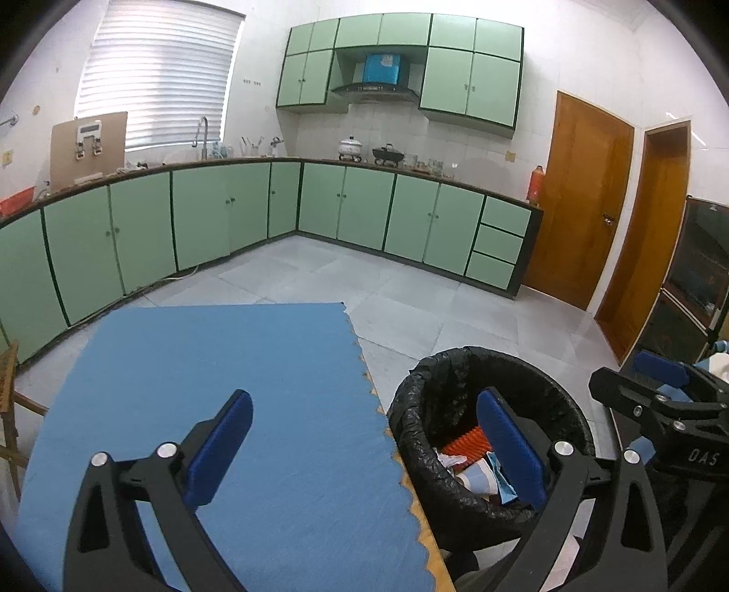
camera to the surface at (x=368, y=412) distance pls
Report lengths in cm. 36 cm
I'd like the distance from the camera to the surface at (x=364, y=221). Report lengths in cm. 232 cm
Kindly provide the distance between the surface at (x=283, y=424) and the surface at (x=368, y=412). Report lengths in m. 0.12 m
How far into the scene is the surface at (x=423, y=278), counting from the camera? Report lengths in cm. 212 cm
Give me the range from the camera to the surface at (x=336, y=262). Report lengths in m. 2.18 m
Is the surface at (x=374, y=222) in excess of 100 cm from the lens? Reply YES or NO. YES
